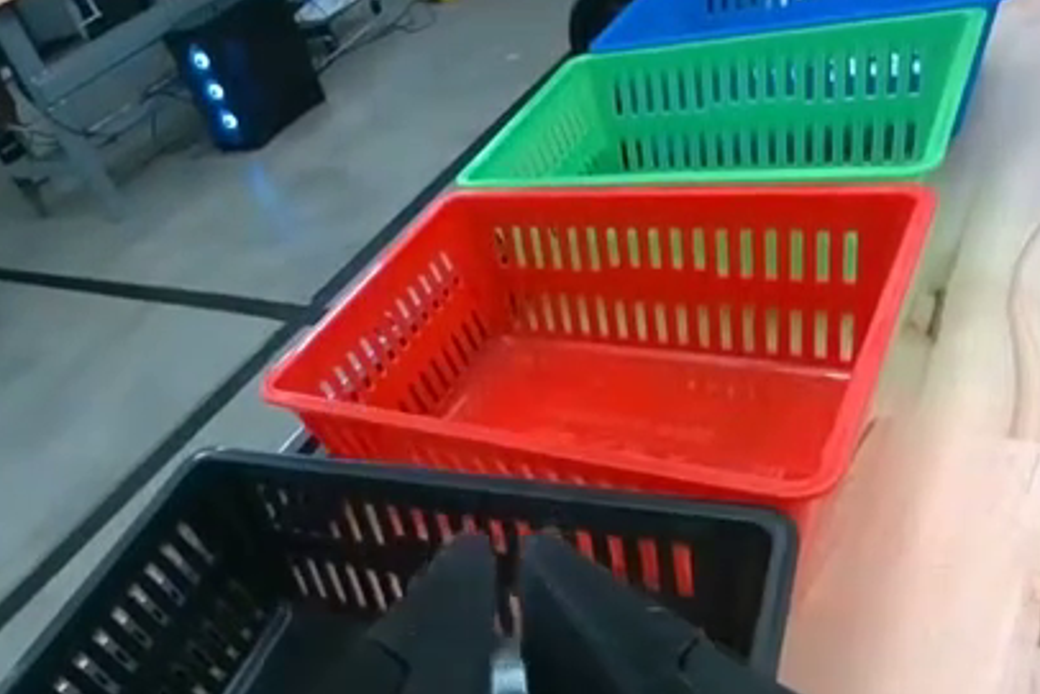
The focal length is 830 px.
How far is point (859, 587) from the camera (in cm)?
19.6
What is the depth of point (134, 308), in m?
2.622
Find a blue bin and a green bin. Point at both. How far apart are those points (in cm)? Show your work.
Blue bin: pixel (703, 1), depth ≈ 41.4 cm
Green bin: pixel (805, 103), depth ≈ 31.6 cm
Offset in the image plane ≈ 9.1 cm
Depth offset = 41.4 - 31.6 = 9.8 cm
Straight-line distance = √(offset in the image plane² + depth offset²) = √(9.1² + 9.8²) = 13.4 cm
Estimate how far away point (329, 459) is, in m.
0.205
